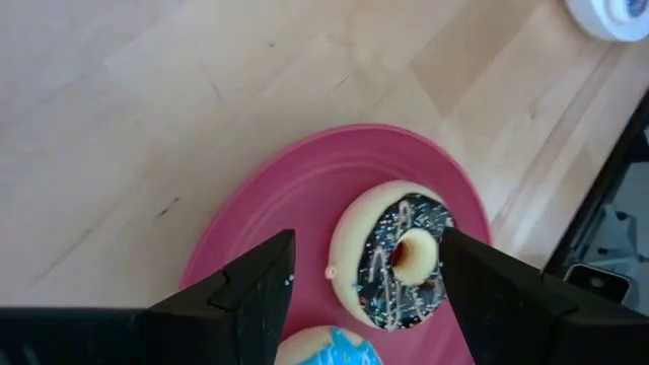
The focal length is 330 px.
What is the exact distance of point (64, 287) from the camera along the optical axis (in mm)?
133

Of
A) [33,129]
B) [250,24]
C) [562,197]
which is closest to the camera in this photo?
[33,129]

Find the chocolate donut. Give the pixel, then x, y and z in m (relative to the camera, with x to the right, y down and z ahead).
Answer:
(399,268), at (0.039, 0.045, 0.178)

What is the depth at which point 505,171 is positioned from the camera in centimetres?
26.5

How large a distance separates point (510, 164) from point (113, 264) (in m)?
0.28

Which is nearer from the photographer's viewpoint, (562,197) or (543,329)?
(543,329)

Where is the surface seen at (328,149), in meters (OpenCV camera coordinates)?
(0.000, -0.019, 0.171)

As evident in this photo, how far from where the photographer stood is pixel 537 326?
0.06m

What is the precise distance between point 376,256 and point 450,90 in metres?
0.14

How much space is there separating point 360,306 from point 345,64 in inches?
5.23

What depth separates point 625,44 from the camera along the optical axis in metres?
0.35

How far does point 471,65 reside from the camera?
237 millimetres

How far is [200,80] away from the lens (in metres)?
0.15

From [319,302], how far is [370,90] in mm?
127

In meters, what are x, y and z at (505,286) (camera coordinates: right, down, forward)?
(0.039, 0.022, 0.072)

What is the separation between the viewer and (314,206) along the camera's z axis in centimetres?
17.6

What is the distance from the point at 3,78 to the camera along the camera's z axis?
4.70 inches

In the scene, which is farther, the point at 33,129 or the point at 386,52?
the point at 386,52
